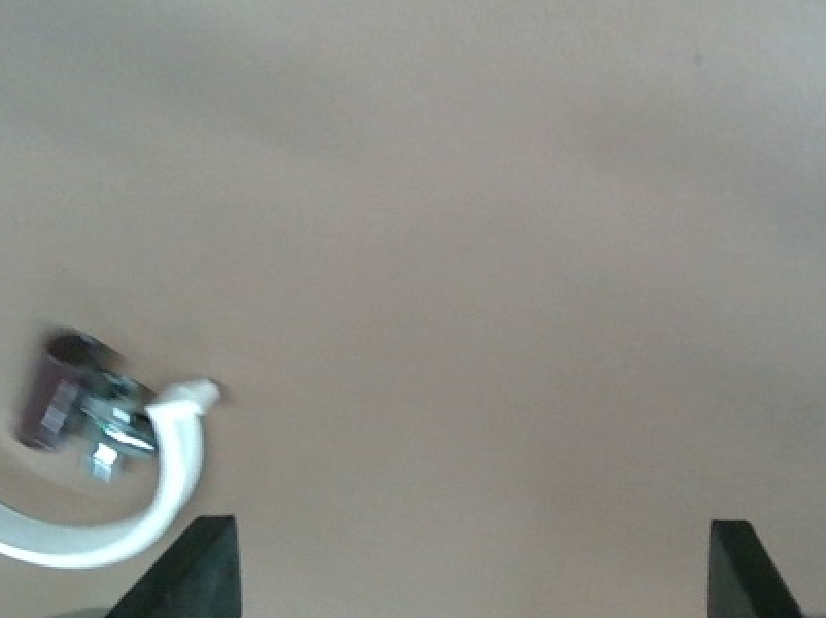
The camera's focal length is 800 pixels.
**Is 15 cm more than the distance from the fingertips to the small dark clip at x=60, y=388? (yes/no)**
No

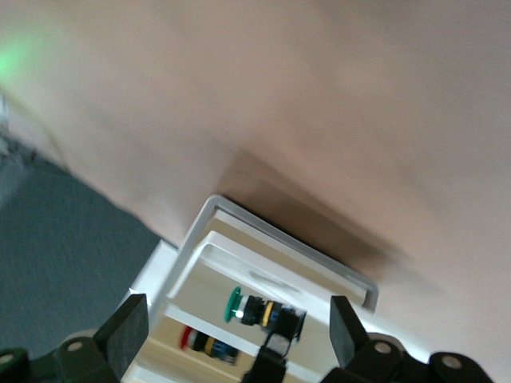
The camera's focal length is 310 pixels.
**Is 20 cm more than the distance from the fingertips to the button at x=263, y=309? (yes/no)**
Yes

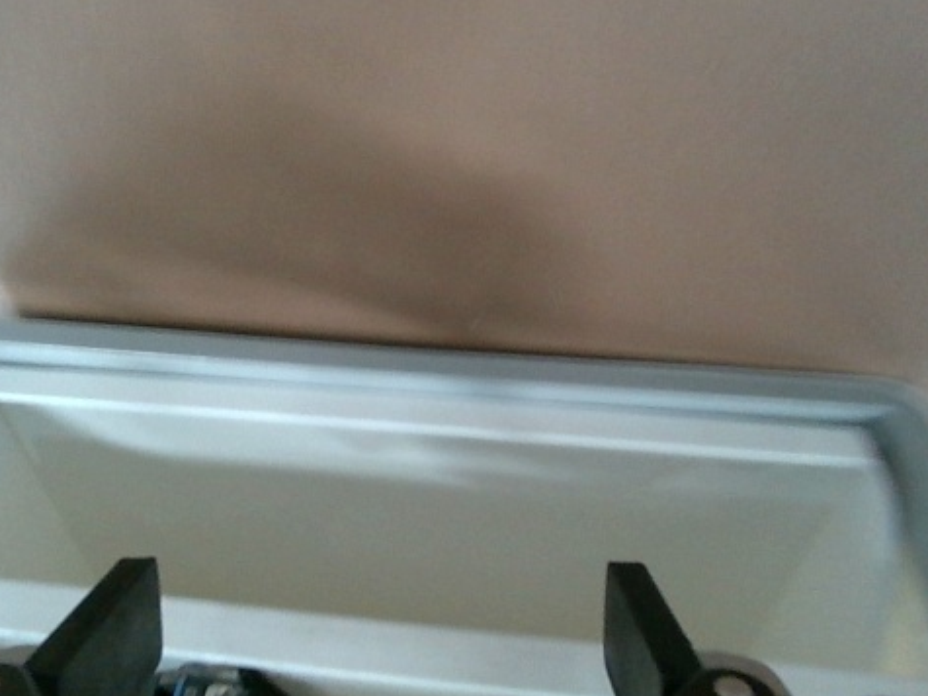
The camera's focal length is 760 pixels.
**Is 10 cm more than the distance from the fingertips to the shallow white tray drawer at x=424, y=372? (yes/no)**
Yes

